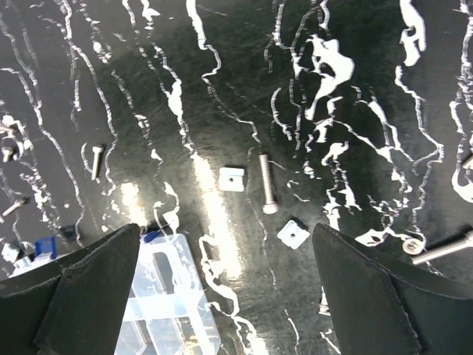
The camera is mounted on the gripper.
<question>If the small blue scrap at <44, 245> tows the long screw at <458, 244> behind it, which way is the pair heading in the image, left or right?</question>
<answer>left</answer>
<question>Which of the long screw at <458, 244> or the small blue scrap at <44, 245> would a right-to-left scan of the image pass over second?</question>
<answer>the small blue scrap</answer>
